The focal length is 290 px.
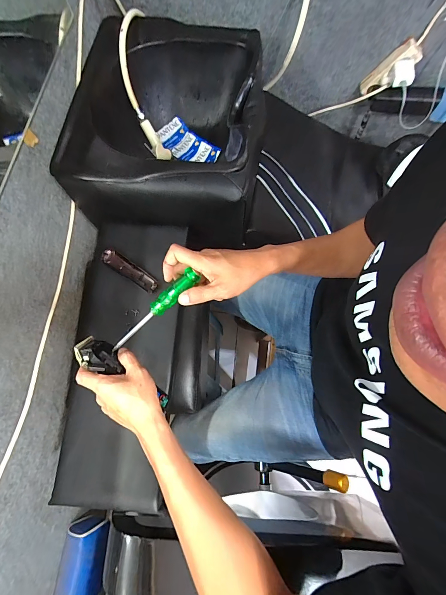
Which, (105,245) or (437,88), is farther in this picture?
(437,88)

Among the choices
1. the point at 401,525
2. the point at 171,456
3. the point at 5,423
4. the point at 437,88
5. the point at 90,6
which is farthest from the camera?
the point at 437,88

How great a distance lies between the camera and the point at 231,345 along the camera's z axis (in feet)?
4.198

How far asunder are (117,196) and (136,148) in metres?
0.219

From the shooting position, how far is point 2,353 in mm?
514

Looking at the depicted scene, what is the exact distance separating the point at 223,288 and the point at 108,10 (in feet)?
2.733

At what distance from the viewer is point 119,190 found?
23.40 inches

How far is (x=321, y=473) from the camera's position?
22.19 inches

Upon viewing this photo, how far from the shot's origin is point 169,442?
0.383 metres

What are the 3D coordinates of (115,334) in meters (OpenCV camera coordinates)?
(-0.232, 0.079, 0.619)

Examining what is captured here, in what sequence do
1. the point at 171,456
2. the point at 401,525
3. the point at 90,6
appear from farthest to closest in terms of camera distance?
the point at 90,6 > the point at 171,456 > the point at 401,525

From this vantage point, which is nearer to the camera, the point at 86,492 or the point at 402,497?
the point at 402,497

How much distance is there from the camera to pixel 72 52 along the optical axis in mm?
636

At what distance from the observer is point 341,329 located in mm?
404

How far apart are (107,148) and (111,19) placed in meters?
0.431

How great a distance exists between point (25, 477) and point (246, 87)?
0.985 meters

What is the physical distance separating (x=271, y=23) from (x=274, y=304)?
76.4 centimetres

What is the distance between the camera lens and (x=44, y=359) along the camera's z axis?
61.8cm

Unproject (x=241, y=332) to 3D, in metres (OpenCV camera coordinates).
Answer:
(0.082, 0.156, 1.275)

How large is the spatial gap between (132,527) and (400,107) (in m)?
1.161

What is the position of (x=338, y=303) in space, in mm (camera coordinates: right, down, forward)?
(196, 10, 485)

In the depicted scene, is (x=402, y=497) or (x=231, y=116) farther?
(x=231, y=116)

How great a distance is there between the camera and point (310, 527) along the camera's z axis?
18.18 inches
